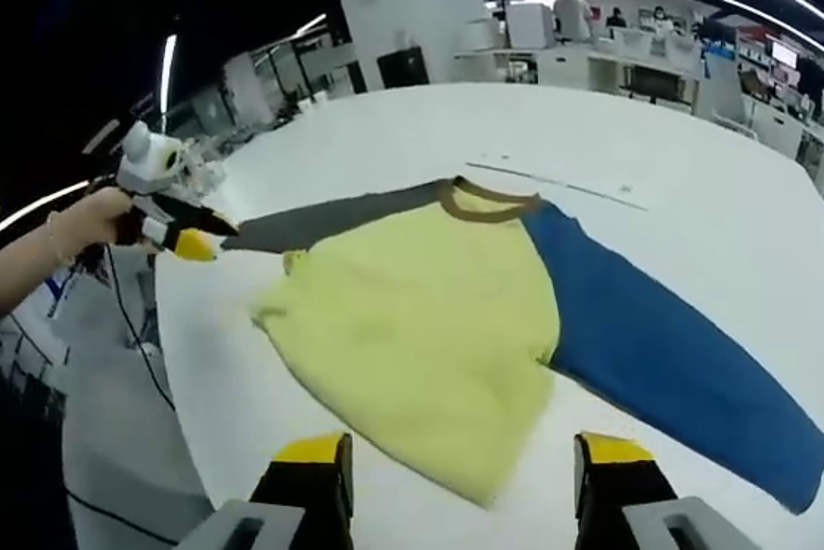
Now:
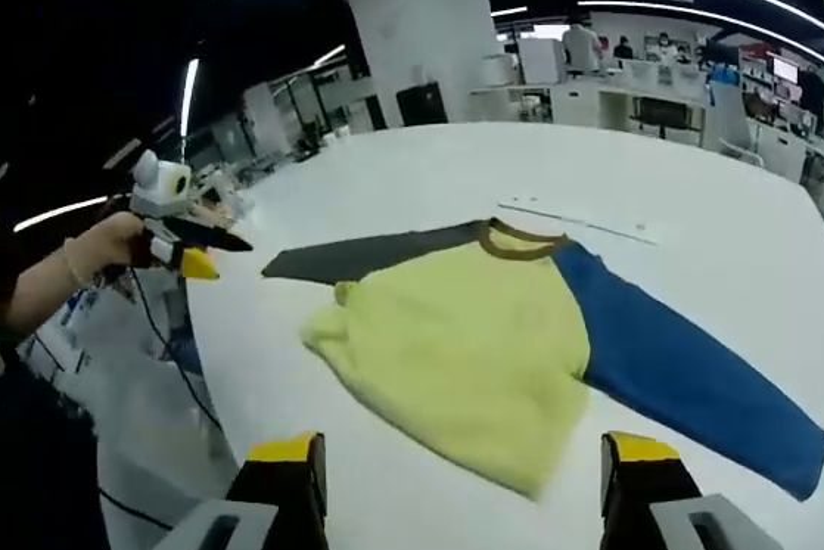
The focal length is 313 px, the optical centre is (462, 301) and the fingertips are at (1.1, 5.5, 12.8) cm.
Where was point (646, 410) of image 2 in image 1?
[622, 403]
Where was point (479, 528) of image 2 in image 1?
[426, 537]
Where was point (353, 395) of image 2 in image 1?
[294, 379]
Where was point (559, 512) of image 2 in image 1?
[516, 524]
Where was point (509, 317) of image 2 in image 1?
[467, 288]
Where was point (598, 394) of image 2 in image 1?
[567, 383]
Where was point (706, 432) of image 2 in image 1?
[691, 433]
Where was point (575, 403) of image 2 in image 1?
[538, 394]
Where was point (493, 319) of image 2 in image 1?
[448, 290]
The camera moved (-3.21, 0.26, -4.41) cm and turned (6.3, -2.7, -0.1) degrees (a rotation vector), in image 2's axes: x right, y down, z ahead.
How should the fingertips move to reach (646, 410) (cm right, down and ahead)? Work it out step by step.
Same point in image 1: (622, 403)
Lens distortion: too large to triangulate
Estimated depth ~ 23.0 cm
Right of the camera ~ 16.3 cm
Down from the camera ~ 9.7 cm
Offset = (right, down, depth) - fingertips = (16.3, 9.7, 23.0) - (1.1, 5.5, 12.8) = (15.2, 4.2, 10.2) cm
Is that point where the fingertips would close? no
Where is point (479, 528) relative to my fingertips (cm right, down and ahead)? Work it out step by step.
Same point in image 1: (426, 537)
Lens distortion: too large to triangulate
Estimated depth ~ 19.4 cm
Right of the camera ~ 1.3 cm
Down from the camera ~ 17.6 cm
Offset = (right, down, depth) - fingertips = (1.3, 17.6, 19.4) - (1.1, 5.5, 12.8) = (0.2, 12.1, 6.6) cm
Is that point where the fingertips would close? no
